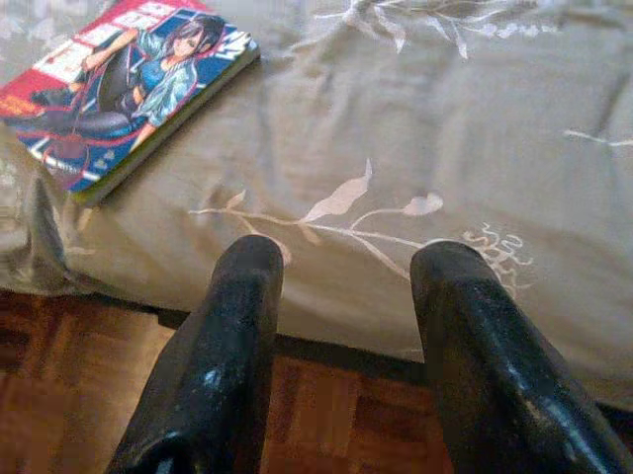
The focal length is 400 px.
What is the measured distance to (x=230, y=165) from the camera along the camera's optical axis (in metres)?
0.316

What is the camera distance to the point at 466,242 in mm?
279

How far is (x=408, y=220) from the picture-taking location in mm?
289

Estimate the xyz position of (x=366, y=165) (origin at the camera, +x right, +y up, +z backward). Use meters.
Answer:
(0.035, 0.055, -0.304)

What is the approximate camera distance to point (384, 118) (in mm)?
314

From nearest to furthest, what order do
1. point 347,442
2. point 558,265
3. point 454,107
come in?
point 558,265 → point 454,107 → point 347,442

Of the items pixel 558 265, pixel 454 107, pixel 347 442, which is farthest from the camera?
pixel 347 442

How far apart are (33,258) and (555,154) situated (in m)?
0.439

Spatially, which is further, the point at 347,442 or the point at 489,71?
the point at 347,442

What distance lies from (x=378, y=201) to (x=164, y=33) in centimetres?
23.7

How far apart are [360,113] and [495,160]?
10.9 cm

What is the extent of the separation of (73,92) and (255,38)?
0.520 ft

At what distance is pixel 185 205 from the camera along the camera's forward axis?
0.315 meters

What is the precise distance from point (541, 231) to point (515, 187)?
0.118 ft

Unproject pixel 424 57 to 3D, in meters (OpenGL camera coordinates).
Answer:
(0.086, 0.149, -0.327)

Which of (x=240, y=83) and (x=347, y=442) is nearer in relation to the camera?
(x=240, y=83)

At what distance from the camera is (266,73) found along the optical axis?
0.337m

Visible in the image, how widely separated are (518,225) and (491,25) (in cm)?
18.0

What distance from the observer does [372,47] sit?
0.334 m

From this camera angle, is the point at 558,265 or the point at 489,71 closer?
the point at 558,265

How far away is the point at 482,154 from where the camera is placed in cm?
29.5

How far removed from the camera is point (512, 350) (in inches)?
2.40

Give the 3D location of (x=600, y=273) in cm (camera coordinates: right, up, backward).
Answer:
(19.1, -2.4, -27.0)
